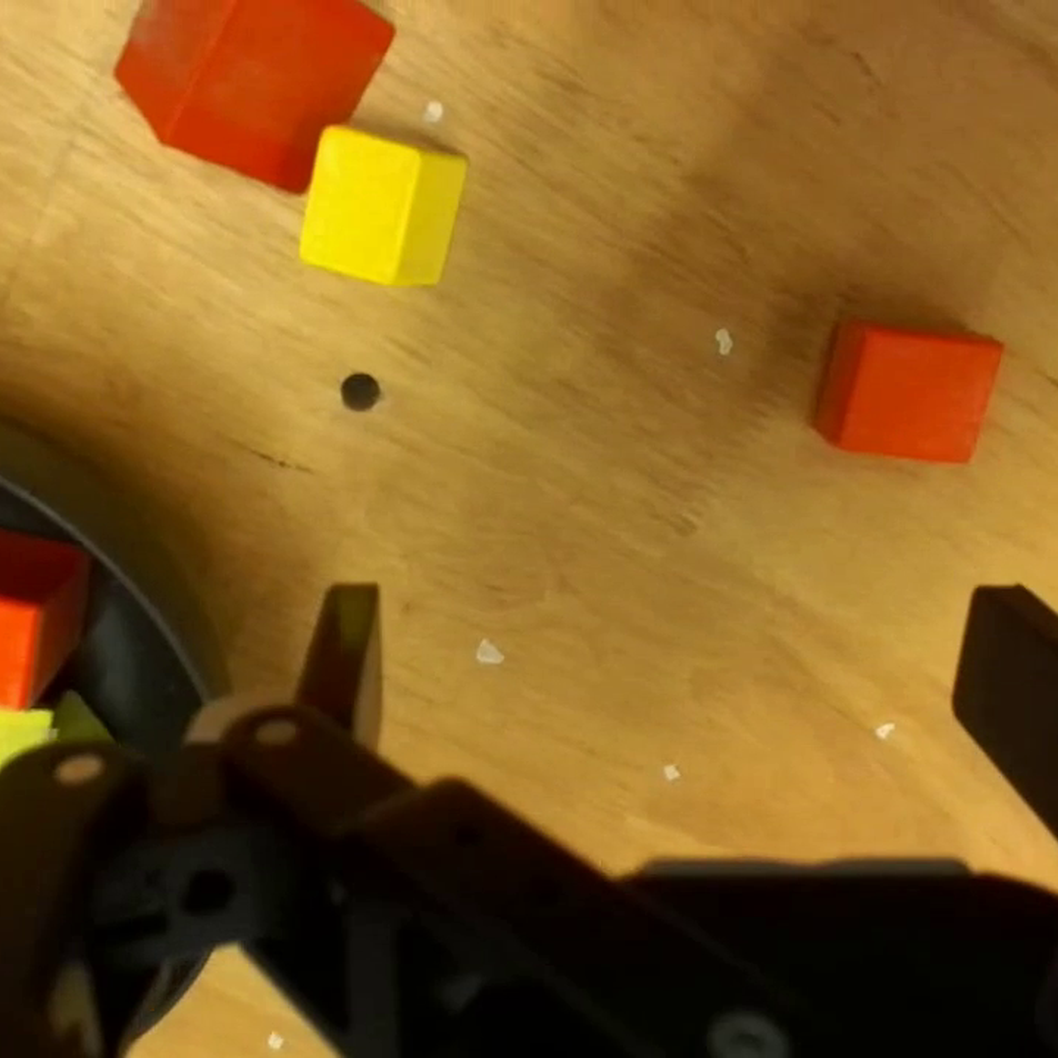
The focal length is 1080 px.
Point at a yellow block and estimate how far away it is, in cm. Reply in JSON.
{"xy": [388, 185], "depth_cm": 21.9}
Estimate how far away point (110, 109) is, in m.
0.231
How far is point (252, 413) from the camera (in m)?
0.256
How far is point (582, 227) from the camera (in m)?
0.242
